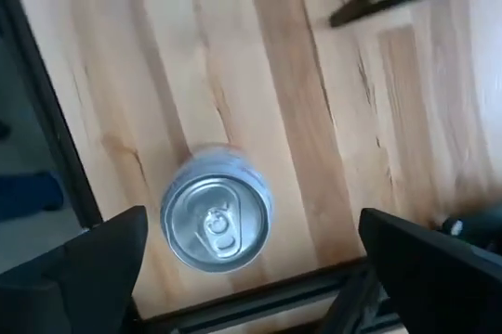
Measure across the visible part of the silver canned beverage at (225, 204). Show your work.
True span ≈ 6.1 cm
Endpoints: (176, 254), (258, 172)
Span in pixels = √((258 - 176)² + (254 - 172)²) = 116 px
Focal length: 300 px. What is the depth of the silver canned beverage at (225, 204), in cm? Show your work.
Depth = focal length × true span / span in pixels = 300 × 6.1 / 116 = 15.8 cm
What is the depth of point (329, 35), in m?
0.258
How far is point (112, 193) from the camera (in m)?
0.270
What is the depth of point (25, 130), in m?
0.972
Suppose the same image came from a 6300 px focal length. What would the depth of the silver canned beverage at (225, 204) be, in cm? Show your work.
Depth = focal length × true span / span in pixels = 6300 × 6.1 / 116 = 331.3 cm
